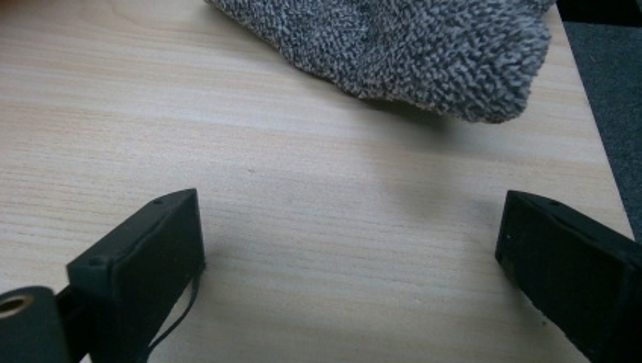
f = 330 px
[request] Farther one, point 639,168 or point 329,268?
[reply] Point 639,168.
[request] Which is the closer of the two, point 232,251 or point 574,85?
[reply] Point 232,251.
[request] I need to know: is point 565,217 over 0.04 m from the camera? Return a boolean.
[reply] True
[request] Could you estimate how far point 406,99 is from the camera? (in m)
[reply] 0.105 m.
